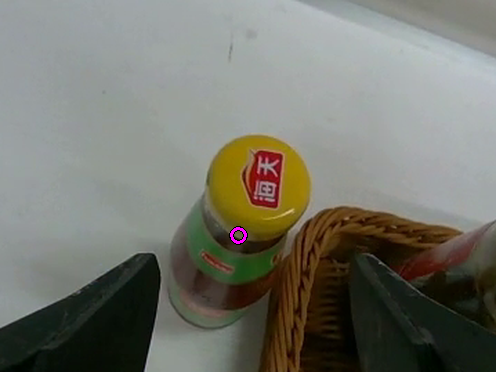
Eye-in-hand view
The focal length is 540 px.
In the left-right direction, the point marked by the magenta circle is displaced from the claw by 0.5 centimeters to the left.
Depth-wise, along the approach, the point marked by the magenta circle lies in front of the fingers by 2.0 centimeters.
